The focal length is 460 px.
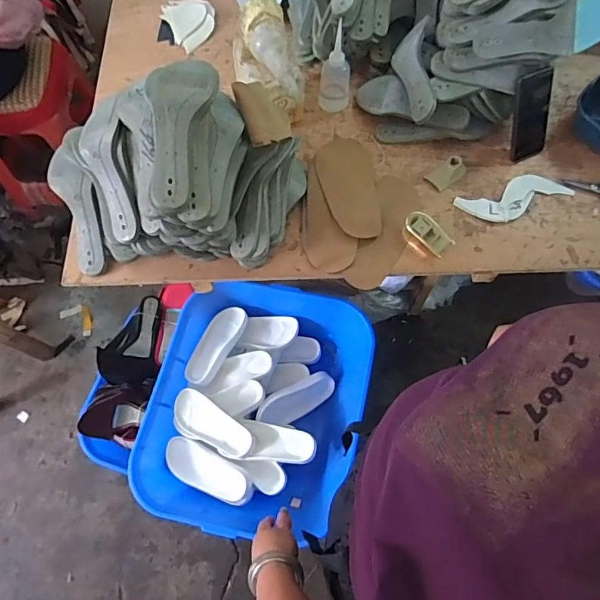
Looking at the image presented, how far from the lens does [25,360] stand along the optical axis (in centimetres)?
150.8

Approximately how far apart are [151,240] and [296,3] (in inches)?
25.72

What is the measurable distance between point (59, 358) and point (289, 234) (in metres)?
1.042

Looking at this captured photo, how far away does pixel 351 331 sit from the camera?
4.127 ft

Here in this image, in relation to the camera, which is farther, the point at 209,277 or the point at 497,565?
the point at 209,277

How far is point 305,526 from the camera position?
1.108 m

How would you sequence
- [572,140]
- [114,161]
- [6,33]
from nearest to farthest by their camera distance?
[114,161]
[572,140]
[6,33]

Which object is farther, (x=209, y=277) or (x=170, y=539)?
(x=170, y=539)

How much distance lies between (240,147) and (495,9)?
524mm

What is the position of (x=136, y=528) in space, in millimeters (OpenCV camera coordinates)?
(-473, 660, 1319)

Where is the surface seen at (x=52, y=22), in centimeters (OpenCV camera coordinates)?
(-82.5, -92.4, 152.1)

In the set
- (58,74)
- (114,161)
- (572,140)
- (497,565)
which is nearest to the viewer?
(497,565)

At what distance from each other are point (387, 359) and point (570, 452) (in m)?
1.294

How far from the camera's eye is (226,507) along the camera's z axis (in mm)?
1096

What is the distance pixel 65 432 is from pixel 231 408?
2.048 ft

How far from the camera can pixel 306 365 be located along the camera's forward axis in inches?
49.97

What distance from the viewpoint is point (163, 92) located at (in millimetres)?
651

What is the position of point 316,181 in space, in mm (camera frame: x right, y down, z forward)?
(32, -231, 890)

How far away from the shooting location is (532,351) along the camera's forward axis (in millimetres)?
299

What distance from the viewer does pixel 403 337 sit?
152.8cm

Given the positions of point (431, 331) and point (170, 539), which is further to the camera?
point (431, 331)

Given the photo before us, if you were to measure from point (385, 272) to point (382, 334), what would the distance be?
73.6 cm

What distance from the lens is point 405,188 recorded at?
3.014ft
